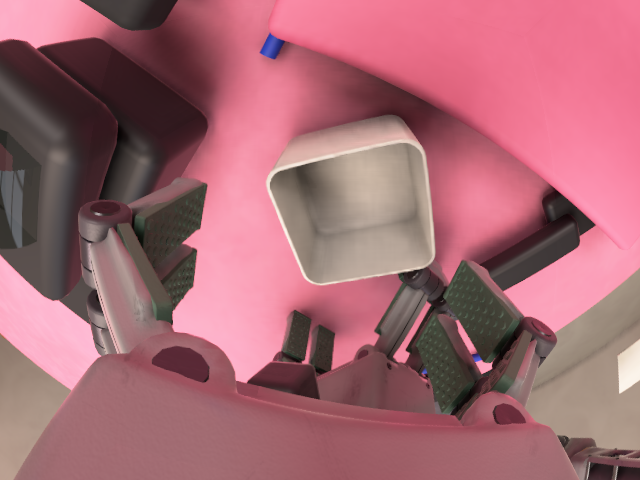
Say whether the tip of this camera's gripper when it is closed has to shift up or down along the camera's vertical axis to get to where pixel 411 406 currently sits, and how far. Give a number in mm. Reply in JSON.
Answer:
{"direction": "down", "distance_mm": 73}

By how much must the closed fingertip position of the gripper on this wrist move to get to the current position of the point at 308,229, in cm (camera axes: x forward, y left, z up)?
(6.4, 0.9, 2.2)

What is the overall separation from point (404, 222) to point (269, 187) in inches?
3.96

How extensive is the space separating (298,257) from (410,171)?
0.285 feet

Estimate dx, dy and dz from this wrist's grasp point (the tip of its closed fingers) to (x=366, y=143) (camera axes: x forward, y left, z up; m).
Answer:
(-0.002, -0.018, 0.057)

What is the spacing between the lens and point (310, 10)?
0.357ft

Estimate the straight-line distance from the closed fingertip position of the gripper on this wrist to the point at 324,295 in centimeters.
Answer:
13.3

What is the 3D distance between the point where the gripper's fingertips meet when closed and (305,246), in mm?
53

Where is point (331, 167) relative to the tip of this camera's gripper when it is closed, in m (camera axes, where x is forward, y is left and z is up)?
(0.058, -0.005, 0.061)

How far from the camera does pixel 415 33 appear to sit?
0.357 feet

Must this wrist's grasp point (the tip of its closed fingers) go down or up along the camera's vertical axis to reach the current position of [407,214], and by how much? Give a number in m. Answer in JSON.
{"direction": "up", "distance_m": 0.032}

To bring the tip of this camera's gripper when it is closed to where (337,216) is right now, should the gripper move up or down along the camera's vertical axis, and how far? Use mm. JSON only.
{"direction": "up", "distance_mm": 31}

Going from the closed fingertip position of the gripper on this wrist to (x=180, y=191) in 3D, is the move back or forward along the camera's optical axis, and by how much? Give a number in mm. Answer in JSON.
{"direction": "back", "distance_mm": 33}

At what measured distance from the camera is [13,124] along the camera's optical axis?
6.7 centimetres

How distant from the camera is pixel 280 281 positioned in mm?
251

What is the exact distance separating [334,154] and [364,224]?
0.287ft

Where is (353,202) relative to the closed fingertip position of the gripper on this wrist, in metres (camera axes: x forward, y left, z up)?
(0.071, -0.020, 0.040)

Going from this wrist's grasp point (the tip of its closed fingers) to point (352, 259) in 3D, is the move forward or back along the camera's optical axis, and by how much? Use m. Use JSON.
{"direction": "forward", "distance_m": 0.054}

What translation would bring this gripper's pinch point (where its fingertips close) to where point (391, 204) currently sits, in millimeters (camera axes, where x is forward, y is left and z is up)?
(70, -46, 39)

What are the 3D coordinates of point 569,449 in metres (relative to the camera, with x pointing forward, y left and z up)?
(0.277, -0.398, -0.334)
